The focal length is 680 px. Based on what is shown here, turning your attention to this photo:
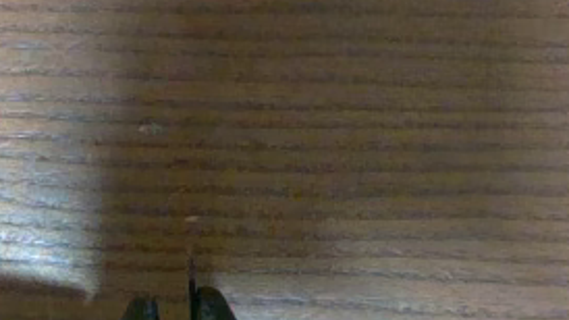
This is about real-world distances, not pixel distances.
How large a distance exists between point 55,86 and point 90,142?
0.012 metres

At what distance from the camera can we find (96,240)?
11.7cm

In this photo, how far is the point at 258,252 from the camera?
12.0cm

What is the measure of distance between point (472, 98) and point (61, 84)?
0.070 m

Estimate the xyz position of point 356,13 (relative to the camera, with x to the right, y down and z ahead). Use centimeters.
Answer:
(1.2, -2.5, 11.7)

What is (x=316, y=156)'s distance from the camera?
0.119 meters

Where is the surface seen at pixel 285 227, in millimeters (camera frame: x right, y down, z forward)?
(0, 12, 120)

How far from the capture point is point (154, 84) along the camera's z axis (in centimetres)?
11.5

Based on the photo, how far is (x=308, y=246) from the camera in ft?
0.397

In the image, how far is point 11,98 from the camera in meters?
0.113

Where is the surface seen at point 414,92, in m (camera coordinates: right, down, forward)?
(0.021, -0.012, 0.120)

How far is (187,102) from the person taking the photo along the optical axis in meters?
0.116

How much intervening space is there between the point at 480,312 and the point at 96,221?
68mm

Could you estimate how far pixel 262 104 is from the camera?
0.117 meters

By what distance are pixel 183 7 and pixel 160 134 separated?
0.022 m

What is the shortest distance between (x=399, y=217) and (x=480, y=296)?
0.76 inches

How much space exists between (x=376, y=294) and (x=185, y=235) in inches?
1.35

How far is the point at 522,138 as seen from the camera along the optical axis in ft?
0.400
